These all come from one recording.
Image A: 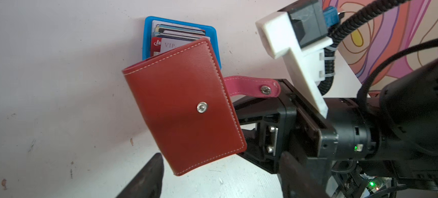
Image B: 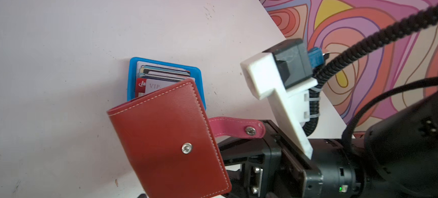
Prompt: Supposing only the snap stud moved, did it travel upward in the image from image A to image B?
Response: No

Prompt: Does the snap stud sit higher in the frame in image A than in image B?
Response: Yes

